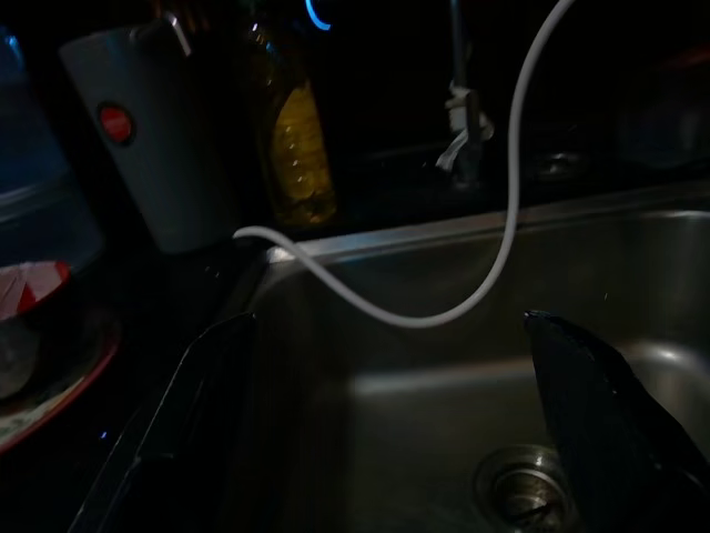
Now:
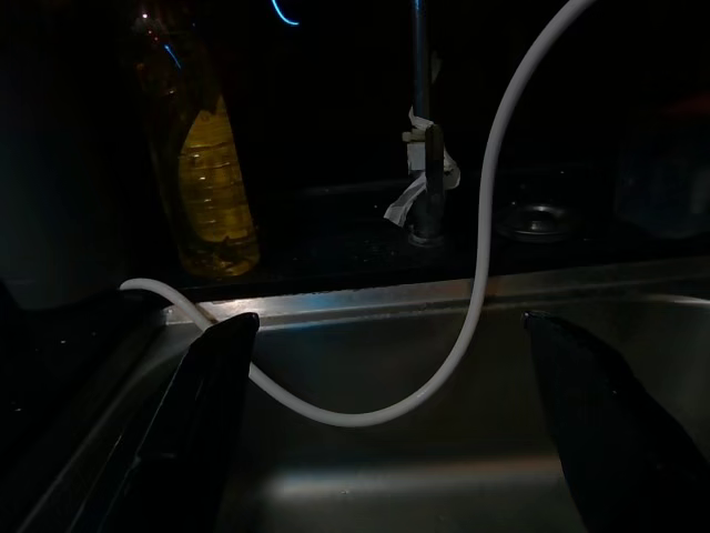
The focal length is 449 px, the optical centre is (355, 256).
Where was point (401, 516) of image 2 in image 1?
[459, 404]
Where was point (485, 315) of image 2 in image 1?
[518, 238]
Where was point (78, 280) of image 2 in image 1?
[205, 229]
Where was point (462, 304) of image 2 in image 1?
[499, 230]
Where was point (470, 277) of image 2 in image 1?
[504, 209]
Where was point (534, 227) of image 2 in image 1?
[553, 169]
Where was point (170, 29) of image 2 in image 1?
[274, 33]
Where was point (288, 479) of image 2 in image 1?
[367, 382]
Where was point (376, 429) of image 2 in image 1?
[436, 336]
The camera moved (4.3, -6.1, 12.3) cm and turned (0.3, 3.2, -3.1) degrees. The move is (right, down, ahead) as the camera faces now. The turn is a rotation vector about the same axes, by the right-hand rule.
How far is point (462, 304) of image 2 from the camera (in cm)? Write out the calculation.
Match in image 1: (499, 230)
Lens distortion: small
Without the rotation = (499, 230) rotated by (-0.3, -3.2, 3.1) degrees = (473, 240)
Disparity in y = 240 − 304 = -64 px
Pixels from centre = 240 − 256 = -16 px
Depth = (focal length × move down − pixels from centre × move ahead) / disparity = (449 × (-6.1) − (-16) × 12.3) / (-64) = (-2738.9 − (-196.8)) / (-64) = -2542.1 / (-64) = 39.7 cm
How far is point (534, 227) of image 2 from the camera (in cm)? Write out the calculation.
Match in image 1: (553, 169)
Lens distortion: small
Without the rotation = (553, 169) rotated by (-0.3, -3.2, 3.1) degrees = (528, 183)
Disparity in y = 183 − 227 = -44 px
Pixels from centre = 183 − 256 = -73 px
Depth = (focal length × move down − pixels from centre × move ahead) / disparity = (449 × (-6.1) − (-73) × 12.3) / (-44) = (-2738.9 − (-897.9)) / (-44) = -1841 / (-44) = 41.8 cm
